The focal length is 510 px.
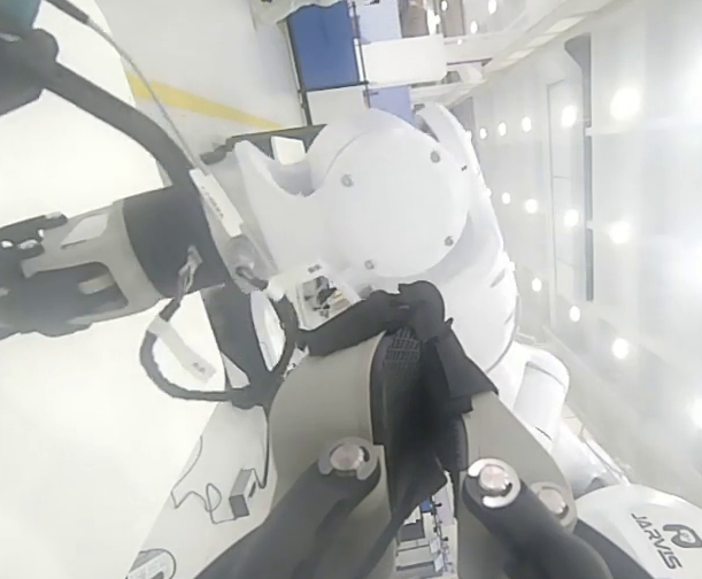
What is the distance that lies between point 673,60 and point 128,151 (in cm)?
597.0

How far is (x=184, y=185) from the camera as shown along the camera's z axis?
0.885 feet

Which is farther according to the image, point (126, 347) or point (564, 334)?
point (564, 334)

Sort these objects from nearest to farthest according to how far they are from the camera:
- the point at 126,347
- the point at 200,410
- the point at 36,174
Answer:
the point at 36,174
the point at 126,347
the point at 200,410

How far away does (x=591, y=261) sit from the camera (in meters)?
6.52

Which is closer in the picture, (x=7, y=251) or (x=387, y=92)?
(x=7, y=251)

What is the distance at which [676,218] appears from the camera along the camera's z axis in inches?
200.88

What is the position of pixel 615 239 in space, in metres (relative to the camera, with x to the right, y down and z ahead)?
(3.328, -0.602, 6.017)

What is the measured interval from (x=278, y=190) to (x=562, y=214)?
7311 mm

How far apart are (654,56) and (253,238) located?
646.1 centimetres

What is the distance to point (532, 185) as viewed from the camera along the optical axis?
23.478 feet

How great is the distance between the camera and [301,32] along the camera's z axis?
6.19 m

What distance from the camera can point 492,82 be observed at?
23.466 ft

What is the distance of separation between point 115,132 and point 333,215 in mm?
602

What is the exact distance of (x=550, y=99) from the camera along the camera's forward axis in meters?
6.77

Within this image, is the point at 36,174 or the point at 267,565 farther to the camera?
the point at 36,174

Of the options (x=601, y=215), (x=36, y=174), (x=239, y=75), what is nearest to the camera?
(x=36, y=174)

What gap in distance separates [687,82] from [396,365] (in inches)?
244.10

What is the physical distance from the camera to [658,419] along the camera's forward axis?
553.5cm

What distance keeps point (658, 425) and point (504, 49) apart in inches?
202.62

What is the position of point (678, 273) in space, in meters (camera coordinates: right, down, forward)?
(3.601, -0.161, 5.123)

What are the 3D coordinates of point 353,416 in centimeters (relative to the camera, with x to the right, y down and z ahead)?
(0.1, 2.8, 10.7)

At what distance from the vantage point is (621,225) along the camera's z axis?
5.92m
